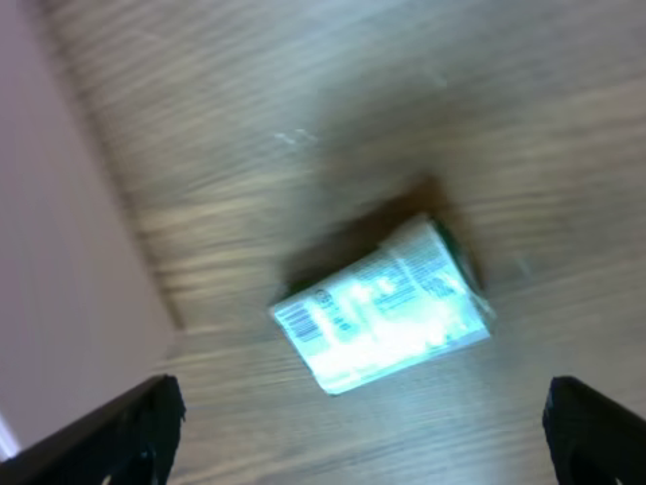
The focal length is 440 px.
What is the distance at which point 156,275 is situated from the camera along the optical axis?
236 millimetres

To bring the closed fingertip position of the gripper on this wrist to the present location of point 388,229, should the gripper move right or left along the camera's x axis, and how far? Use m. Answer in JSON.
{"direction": "right", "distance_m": 0.024}

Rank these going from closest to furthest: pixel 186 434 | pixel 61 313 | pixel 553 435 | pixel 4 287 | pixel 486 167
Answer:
pixel 553 435, pixel 4 287, pixel 61 313, pixel 486 167, pixel 186 434

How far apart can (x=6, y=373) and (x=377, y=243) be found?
149mm

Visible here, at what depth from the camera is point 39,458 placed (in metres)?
0.064

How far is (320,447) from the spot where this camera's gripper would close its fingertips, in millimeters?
193

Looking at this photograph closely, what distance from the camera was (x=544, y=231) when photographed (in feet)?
0.647

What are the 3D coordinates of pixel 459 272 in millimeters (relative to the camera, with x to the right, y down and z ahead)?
(58, 13, 181)

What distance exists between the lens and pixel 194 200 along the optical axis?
0.217 meters

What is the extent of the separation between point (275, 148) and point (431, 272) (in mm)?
90

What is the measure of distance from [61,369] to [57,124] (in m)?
0.101

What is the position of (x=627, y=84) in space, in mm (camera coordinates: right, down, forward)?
(126, -66, 170)

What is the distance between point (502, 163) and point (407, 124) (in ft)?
0.152

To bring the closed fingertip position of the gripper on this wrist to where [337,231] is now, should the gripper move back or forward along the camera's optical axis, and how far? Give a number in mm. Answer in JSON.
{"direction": "forward", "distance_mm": 118}

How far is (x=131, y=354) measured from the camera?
0.204 metres

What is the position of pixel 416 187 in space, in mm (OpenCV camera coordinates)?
(43, -25, 199)

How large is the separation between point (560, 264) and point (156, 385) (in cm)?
18.7

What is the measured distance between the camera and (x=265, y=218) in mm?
216

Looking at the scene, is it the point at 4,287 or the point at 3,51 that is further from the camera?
the point at 3,51

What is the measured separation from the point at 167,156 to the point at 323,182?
75 millimetres

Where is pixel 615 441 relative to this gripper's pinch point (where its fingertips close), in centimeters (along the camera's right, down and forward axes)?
(3.9, -0.3, -2.9)

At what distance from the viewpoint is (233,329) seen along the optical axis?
0.794 ft

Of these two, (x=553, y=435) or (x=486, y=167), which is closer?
(x=553, y=435)

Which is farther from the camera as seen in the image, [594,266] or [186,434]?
[186,434]

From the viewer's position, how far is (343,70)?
185mm

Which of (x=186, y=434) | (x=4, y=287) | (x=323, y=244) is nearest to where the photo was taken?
(x=4, y=287)

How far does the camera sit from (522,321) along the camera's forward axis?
0.708 ft
